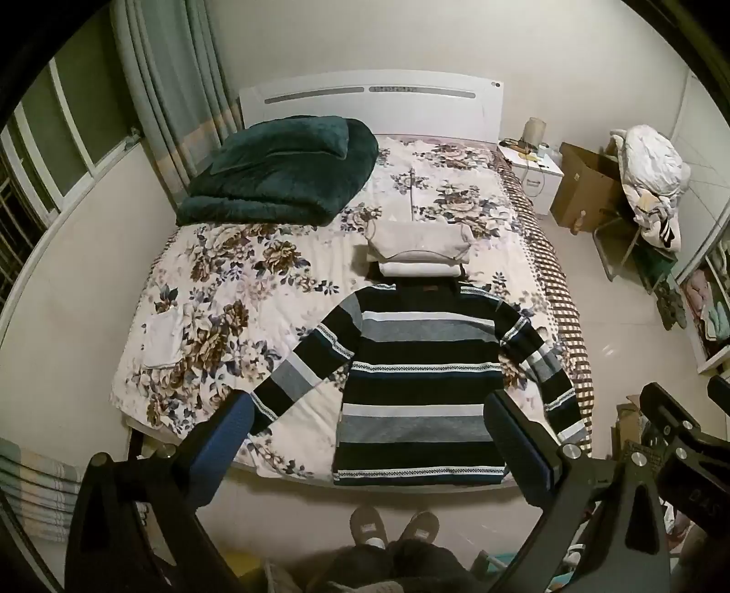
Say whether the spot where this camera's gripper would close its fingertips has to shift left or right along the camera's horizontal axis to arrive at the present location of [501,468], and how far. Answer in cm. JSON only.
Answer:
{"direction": "right", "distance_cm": 32.0}

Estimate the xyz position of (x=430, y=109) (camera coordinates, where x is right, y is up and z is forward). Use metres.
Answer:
(0.390, 1.232, 1.370)

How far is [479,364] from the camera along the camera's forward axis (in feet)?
2.205

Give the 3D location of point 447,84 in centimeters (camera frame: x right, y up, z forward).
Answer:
(48.7, 135.6, 123.1)

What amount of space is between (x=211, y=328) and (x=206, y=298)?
0.131m

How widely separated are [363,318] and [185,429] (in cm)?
62.1

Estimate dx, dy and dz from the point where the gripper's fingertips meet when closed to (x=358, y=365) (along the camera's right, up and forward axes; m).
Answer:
(-0.020, -0.108, 0.563)

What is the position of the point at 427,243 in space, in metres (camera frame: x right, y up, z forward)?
(0.172, 0.186, 0.766)

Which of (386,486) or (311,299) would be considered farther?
(311,299)

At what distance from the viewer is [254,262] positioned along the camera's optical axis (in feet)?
2.980

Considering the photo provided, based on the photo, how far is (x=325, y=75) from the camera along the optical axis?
1253 millimetres

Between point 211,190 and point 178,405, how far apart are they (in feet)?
2.934

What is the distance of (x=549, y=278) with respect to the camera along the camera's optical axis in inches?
32.04

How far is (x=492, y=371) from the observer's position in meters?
0.657

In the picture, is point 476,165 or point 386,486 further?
point 476,165

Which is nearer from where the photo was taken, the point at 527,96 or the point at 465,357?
the point at 465,357

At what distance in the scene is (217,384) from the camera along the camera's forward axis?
2.222 feet

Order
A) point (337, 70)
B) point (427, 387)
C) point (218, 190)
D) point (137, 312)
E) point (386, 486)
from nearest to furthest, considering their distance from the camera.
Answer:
point (386, 486) → point (427, 387) → point (137, 312) → point (218, 190) → point (337, 70)

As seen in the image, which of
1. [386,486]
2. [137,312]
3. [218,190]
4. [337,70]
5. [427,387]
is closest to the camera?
[386,486]

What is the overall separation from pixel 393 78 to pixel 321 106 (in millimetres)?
488

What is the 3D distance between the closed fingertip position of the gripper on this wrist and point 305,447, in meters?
0.588

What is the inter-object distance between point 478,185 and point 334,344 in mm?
988

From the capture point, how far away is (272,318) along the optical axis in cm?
78.6

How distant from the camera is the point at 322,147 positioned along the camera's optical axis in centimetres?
106.7

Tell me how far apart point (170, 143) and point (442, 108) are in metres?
1.565

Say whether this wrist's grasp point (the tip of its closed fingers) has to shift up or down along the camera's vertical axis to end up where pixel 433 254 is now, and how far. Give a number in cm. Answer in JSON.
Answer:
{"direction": "up", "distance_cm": 18.6}

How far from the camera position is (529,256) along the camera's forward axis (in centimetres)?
87.0
